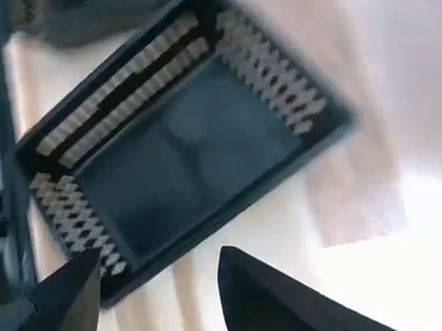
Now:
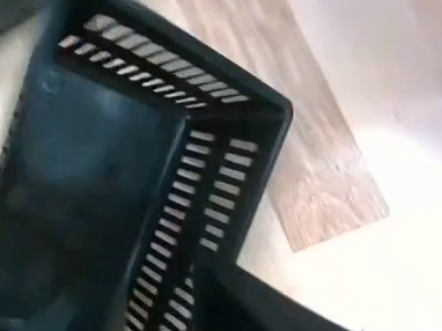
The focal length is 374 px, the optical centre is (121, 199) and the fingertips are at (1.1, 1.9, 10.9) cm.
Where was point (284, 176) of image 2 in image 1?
[325, 180]
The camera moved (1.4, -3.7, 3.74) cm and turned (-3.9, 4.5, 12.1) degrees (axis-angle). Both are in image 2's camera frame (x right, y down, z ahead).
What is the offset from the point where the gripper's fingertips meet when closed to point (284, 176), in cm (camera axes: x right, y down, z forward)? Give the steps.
Match in image 1: (325, 180)
Lens distortion: small
With the camera's turn undone = (325, 180) rotated by (3.9, -4.5, -12.1) degrees = (279, 117)
Shift in y = 117 - 176 = -59 px
Pixels from centre = 117 - 199 = -82 px
Depth = (focal length * move down - pixels from centre * move ahead) / shift = (374 * (-3.7) - (-82) * 3.74) / (-59) = (-1383.8 - (-306.68)) / (-59) = -1077.12 / (-59) = 18.3 cm
Right of the camera = (x - centre x) * depth / focal length = (284 - 121) * 18.3 / 374 = 8.0 cm
Down from the camera = (y - centre y) * depth / focal length = (176 - 199) * 18.3 / 374 = -1.1 cm
Offset = (right, down, depth) - fingertips = (8.0, -1.1, 18.3) - (1.1, 1.9, 10.9) = (6.9, -3.0, 7.4) cm
Would closing now pinch that exact spot? no
